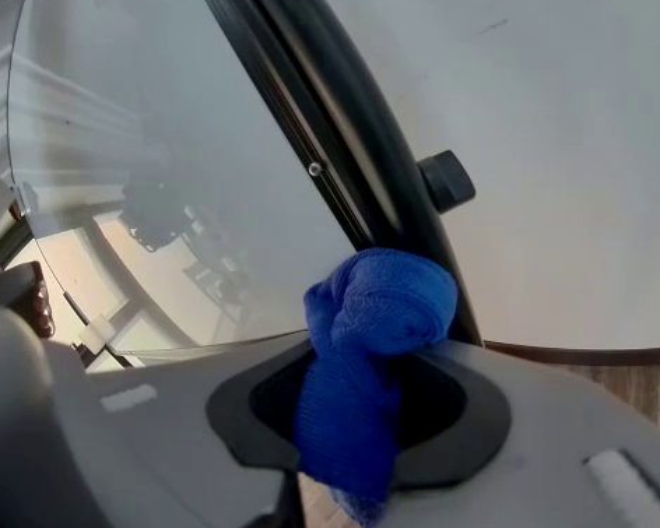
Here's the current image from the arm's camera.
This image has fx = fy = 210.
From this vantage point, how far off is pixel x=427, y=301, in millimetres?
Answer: That's 73 mm.
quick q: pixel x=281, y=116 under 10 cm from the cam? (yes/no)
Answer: Yes
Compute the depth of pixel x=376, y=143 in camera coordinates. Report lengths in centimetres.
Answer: Its depth is about 5.8 cm.
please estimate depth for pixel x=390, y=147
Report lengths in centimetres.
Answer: I'd estimate 5.8 cm.
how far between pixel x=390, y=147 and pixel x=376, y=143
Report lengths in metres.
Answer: Somewhere around 0.005 m.
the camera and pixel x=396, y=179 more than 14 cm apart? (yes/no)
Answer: No
